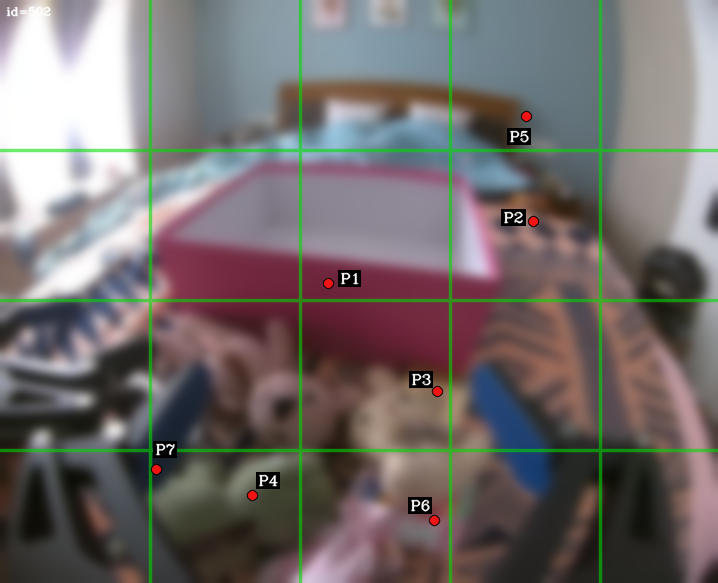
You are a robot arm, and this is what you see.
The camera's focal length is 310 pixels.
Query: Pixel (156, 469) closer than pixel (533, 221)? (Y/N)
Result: Y
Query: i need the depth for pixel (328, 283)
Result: approximately 226 mm
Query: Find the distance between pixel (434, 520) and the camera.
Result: approximately 144 mm
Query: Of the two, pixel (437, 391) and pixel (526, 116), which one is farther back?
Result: pixel (526, 116)
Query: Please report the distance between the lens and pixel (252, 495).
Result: approximately 125 mm
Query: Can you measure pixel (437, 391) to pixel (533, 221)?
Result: approximately 475 mm
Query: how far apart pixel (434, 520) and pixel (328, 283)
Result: approximately 178 mm
